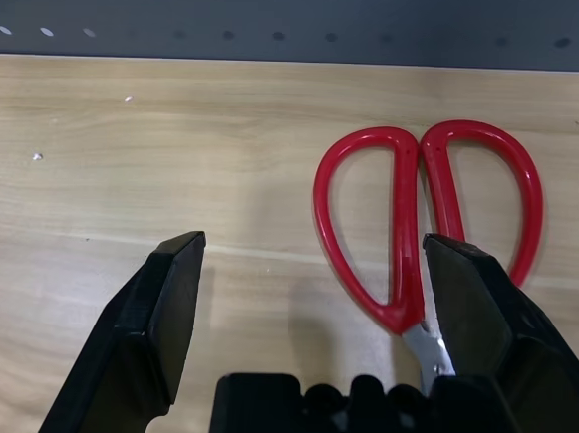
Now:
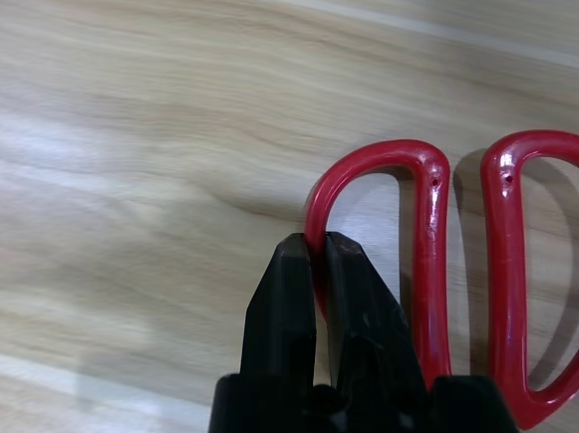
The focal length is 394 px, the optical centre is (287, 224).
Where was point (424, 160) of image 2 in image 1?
moved
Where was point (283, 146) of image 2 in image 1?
hidden
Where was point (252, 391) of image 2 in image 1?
on the gripper
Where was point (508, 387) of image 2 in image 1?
on the gripper
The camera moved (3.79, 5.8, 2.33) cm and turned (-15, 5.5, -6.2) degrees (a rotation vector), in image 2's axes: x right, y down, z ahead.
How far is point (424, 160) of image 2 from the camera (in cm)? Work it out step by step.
In image 1: it moved, so can't triangulate
Depth ≈ 11.9 cm
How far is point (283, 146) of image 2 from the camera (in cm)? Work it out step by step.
In image 1: hidden, so can't triangulate
Depth ≈ 13.0 cm
